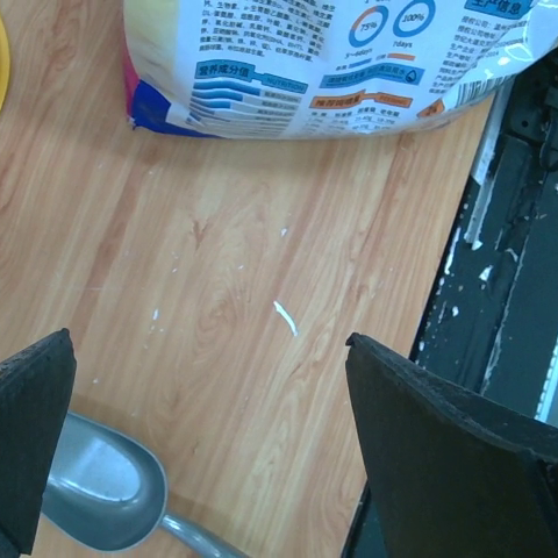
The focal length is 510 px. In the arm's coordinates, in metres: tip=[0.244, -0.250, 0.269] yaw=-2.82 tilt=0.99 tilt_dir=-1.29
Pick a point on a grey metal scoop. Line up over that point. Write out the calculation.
Grey metal scoop: pixel (105, 502)
Where the gripper would land: (191, 336)
Error right in the image ≈ -0.065 m
Error up in the image ≈ -0.128 m
Image right, in the arm's axes = (cos(yaw), sin(yaw)) = (cos(-2.82), sin(-2.82)) = (-0.949, -0.316)
Image up, in the arm's axes = (-sin(yaw), cos(yaw)) = (0.316, -0.949)
Move = error right × image right + error up × image up = -0.065 × (-0.949, -0.316) + (-0.128) × (0.316, -0.949) = (0.021, 0.142) m
Target = tip + move = (0.244, -0.250) + (0.021, 0.142) = (0.265, -0.108) m
Distance to move = √(0.021² + 0.142²) = 0.144 m
Lined up before the move (within 0.02 m)? 0.144 ≥ 0.02, so no
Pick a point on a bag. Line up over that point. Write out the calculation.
Bag: pixel (248, 69)
Where the gripper would land: (191, 336)
Error right in the image ≈ 0.028 m
Error up in the image ≈ 0.158 m
Image right, in the arm's axes = (cos(yaw), sin(yaw)) = (cos(-2.82), sin(-2.82)) = (-0.949, -0.316)
Image up, in the arm's axes = (-sin(yaw), cos(yaw)) = (0.316, -0.949)
Move = error right × image right + error up × image up = 0.028 × (-0.949, -0.316) + 0.158 × (0.316, -0.949) = (0.023, -0.159) m
Target = tip + move = (0.244, -0.250) + (0.023, -0.159) = (0.267, -0.409) m
Distance to move = √(0.023² + (-0.159)²) = 0.161 m
Lined up before the move (within 0.02 m)? 0.161 ≥ 0.02, so no
